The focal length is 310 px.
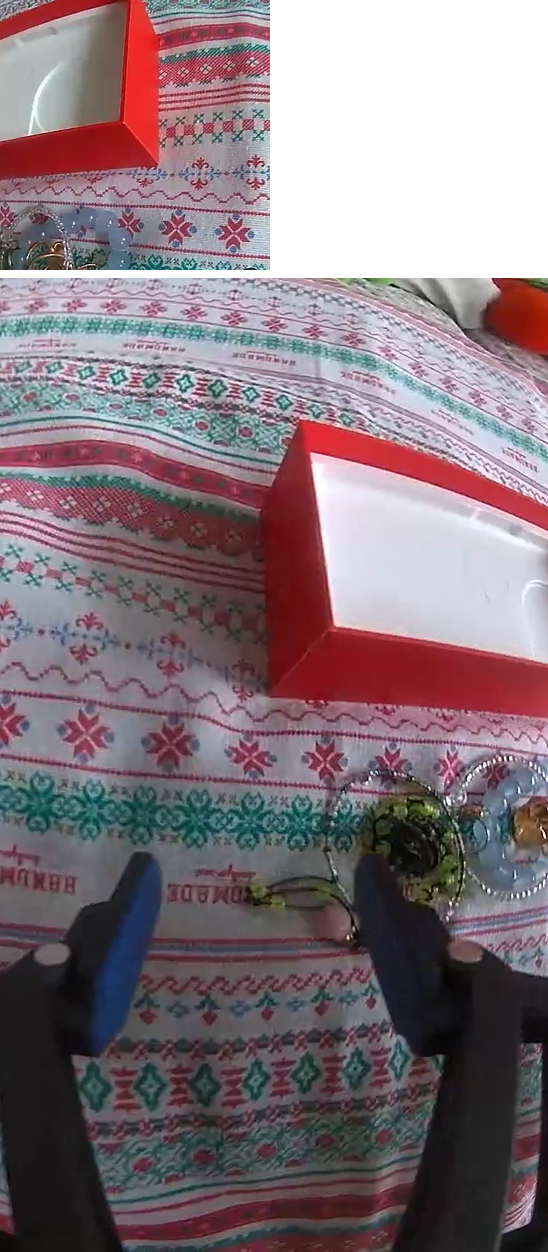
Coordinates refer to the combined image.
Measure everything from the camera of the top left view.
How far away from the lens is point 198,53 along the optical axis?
0.189 m

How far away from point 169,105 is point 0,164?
10.5 cm

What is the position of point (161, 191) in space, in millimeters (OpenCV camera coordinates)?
(14, 30, 161)

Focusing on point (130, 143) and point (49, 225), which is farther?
point (49, 225)

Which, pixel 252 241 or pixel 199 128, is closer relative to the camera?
pixel 252 241

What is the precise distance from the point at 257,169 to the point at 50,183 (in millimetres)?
120

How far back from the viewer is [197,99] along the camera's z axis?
0.586ft

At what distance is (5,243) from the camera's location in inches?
7.01

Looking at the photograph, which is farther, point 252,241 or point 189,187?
point 189,187

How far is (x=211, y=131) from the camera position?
16.4 cm

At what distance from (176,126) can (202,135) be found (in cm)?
1.7

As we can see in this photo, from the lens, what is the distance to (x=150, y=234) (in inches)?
6.01

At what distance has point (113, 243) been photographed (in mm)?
156

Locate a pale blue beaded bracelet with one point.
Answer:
[103, 234]

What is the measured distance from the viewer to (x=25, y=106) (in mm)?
175

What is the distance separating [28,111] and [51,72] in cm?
2.6

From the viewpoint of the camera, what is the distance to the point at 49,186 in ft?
0.598

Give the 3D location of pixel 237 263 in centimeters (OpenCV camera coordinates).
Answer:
(5.0, 6.1, 13.4)
